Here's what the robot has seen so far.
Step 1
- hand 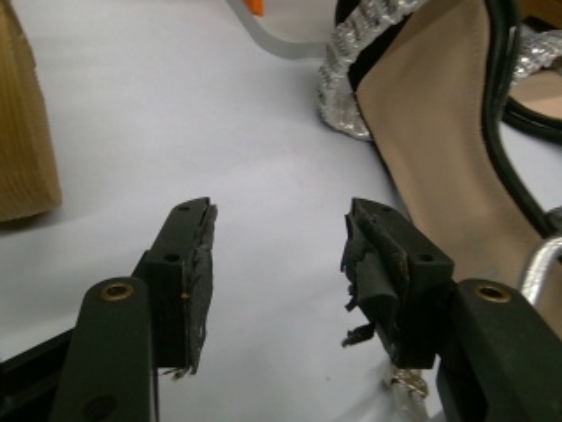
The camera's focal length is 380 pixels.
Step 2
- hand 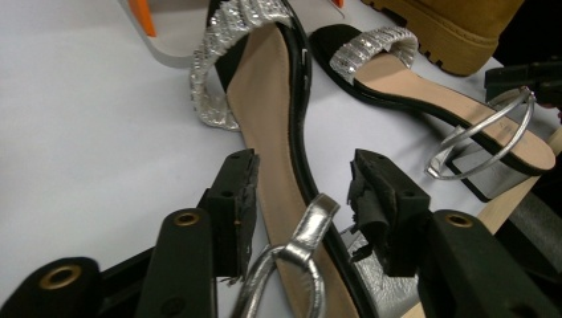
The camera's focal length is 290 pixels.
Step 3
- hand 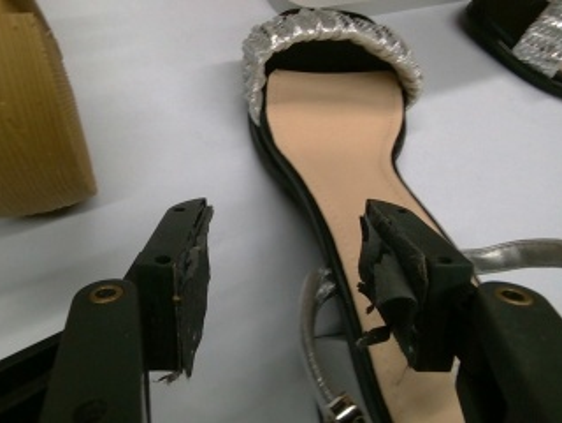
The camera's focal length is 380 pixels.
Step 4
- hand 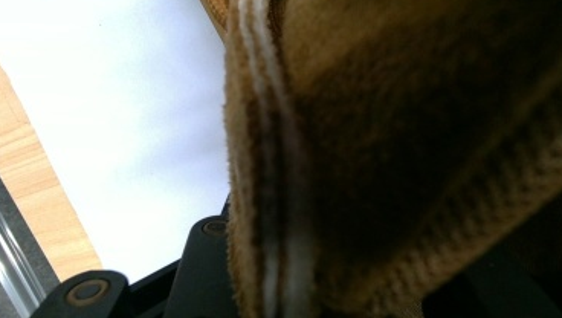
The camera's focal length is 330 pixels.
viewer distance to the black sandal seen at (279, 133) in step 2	17.5 cm
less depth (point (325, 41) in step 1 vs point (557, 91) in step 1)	Point (325, 41) in step 1
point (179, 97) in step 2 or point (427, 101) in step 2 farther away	Point (427, 101) in step 2
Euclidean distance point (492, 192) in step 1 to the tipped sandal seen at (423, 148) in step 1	4.2 cm
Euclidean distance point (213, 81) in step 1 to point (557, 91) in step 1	26.6 cm
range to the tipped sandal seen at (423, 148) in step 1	19.1 cm
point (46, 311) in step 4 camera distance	6.1 cm
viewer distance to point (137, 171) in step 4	18.5 cm
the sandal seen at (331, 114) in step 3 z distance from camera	19.5 cm
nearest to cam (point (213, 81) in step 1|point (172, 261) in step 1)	Point (172, 261) in step 1
